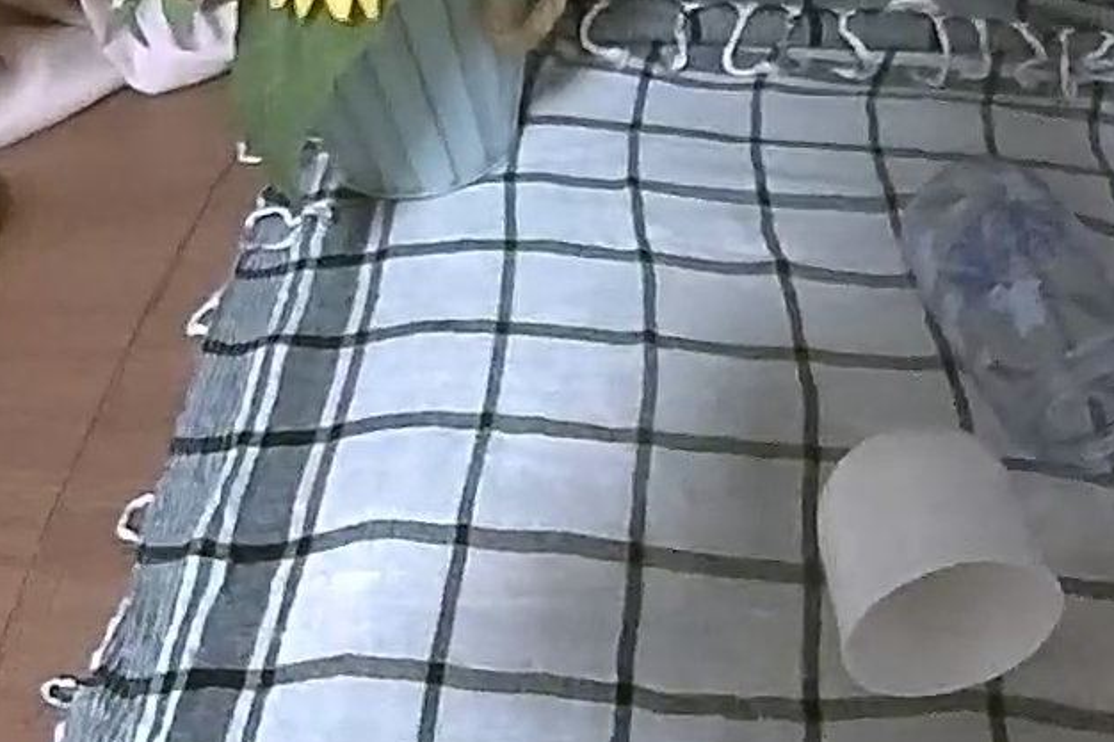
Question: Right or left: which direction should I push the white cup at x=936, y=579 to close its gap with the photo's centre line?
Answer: left

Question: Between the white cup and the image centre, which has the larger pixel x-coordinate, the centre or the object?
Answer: the object

